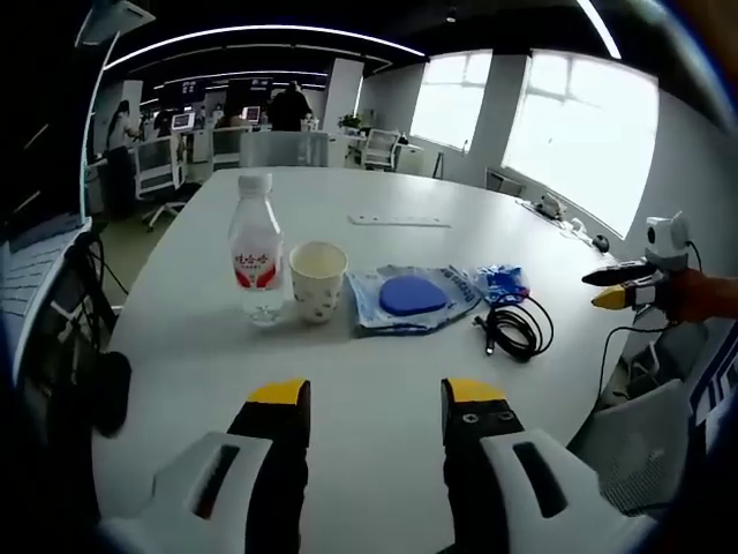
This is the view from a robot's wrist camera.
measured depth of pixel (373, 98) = 5.158 m
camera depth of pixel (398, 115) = 4.305 m
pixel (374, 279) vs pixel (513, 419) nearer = Pixel (513, 419)
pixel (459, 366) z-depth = 0.273 m
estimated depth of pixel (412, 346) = 0.289 m
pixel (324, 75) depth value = 4.372 m
